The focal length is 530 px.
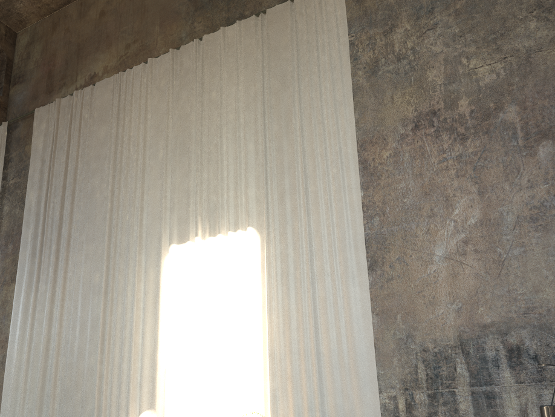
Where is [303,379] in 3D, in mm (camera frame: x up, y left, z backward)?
(-2468, -376, -7456)

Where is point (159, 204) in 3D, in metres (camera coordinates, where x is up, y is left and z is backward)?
(0.07, 2.20, -10.00)

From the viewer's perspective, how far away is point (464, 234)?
735cm

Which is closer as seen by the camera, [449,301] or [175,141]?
[449,301]

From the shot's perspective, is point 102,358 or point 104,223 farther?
point 104,223

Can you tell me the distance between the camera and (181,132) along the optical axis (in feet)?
34.0

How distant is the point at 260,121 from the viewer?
31.3 feet

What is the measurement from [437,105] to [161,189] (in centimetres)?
507

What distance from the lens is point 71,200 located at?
36.5ft

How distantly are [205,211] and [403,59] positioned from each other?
409 centimetres

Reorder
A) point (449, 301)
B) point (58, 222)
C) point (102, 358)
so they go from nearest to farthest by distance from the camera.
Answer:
point (449, 301) < point (102, 358) < point (58, 222)

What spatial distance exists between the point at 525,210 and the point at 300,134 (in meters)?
3.67

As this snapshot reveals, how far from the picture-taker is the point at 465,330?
22.6 ft

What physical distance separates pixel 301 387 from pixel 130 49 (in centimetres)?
847

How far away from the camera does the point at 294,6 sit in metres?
10.1

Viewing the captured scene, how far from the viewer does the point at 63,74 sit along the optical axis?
43.1 ft

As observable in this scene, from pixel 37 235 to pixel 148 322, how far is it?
3.98 metres

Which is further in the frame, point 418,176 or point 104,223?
point 104,223

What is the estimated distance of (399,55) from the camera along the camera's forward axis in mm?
8883

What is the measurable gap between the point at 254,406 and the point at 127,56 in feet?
27.1

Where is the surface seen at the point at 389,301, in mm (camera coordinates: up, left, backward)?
(-1313, -1590, -7487)

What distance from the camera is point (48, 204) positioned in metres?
11.5

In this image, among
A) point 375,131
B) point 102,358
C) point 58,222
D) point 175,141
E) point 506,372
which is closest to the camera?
point 506,372
